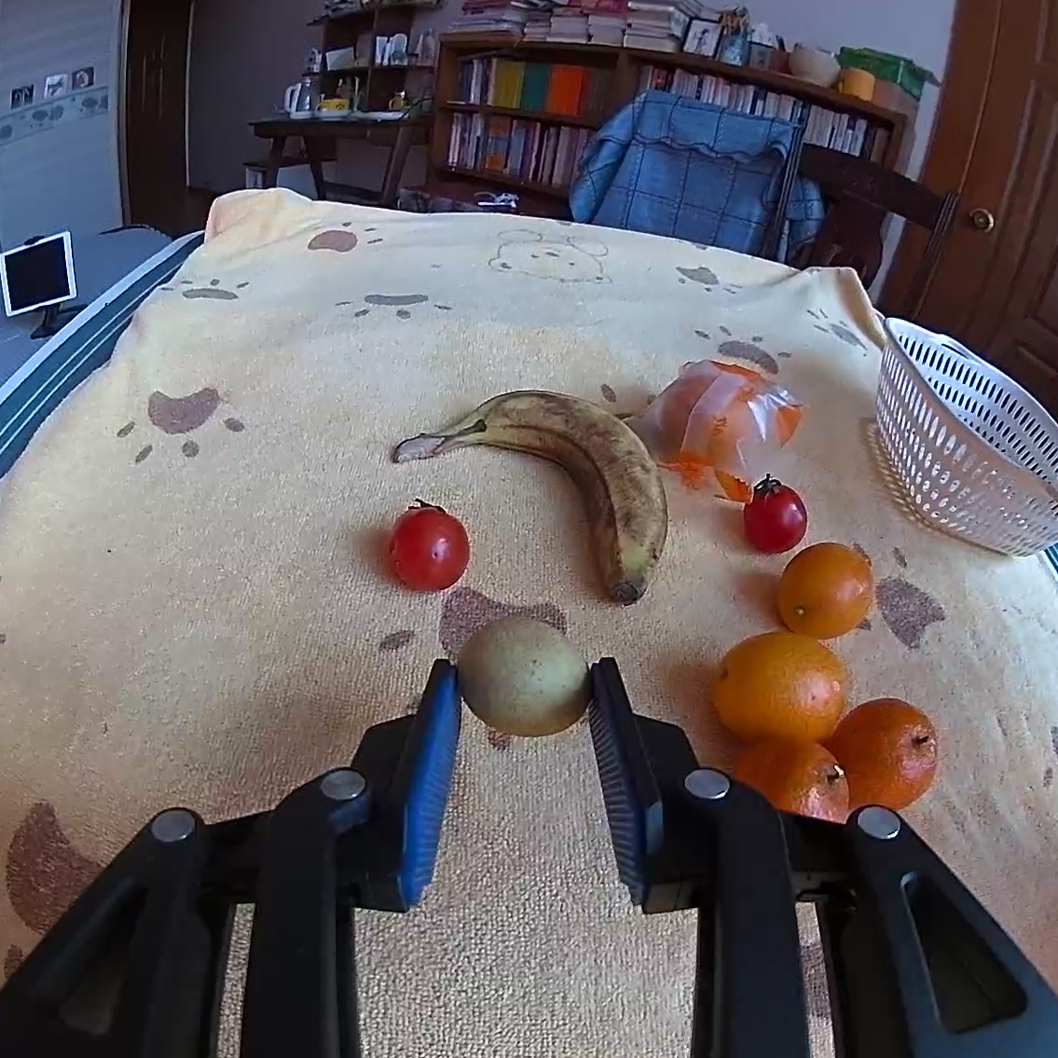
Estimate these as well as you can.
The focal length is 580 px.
Starting your eye at the small red tomato located at (428, 542) in the image and moving it to the banana, does your gaze move right or left?
right
If the robot shifts sideways to the camera's left, does it go toward or away from the white perforated basket located at (977, 455)?
away from
In a depth map from this camera where larger values mean farther, would the round yellow-green fruit located at (521, 678) have a smaller value than the small red tomato located at (428, 542)?
yes
If they were matching objects, which would take up more pixels in this wrist-camera shot, the round yellow-green fruit located at (521, 678) or the banana?
the round yellow-green fruit
If you kept only the pixel columns with index below width / 2, would the part of the white perforated basket located at (977, 455) still be visible?
no
If the banana is handed over to where the small red tomato located at (428, 542) sits, which way does it travel in the image, right or left?
left
